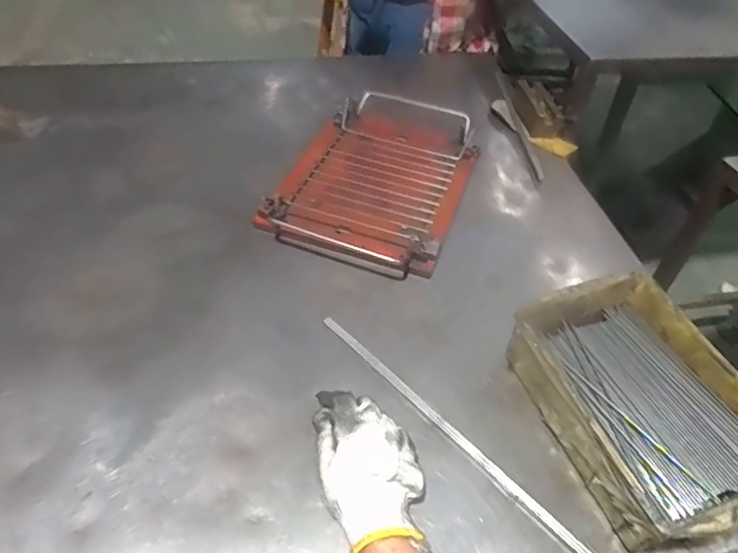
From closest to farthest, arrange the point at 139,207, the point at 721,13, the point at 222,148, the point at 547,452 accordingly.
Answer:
the point at 547,452, the point at 139,207, the point at 222,148, the point at 721,13

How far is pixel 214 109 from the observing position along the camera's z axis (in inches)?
38.23

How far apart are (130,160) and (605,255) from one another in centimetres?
70.3

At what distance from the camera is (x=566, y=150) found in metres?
0.93

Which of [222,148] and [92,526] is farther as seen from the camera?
[222,148]

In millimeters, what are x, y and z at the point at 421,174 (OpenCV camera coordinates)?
(78, -151, 826)

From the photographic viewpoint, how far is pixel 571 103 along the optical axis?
0.94 metres

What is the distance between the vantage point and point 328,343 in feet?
2.00

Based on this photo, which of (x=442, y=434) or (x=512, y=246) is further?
(x=512, y=246)

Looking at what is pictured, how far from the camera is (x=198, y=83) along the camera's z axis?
3.338 feet

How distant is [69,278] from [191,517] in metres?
0.34

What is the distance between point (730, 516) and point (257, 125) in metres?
0.80

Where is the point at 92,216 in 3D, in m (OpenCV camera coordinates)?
(-0.367, -0.081, 0.766)

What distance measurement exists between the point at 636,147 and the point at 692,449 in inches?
76.29

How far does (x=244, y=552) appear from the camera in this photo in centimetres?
48.4

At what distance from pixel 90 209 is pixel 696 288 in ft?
5.51

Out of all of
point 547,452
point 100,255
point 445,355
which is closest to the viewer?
point 547,452

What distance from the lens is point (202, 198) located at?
2.512 ft

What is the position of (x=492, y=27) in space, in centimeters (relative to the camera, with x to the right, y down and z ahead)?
(28.1, -56.4, 124.3)

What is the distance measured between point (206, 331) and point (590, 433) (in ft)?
1.31

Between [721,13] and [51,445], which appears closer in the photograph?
[51,445]

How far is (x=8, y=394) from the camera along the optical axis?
22.40 inches

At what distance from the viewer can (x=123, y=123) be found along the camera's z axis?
932 millimetres
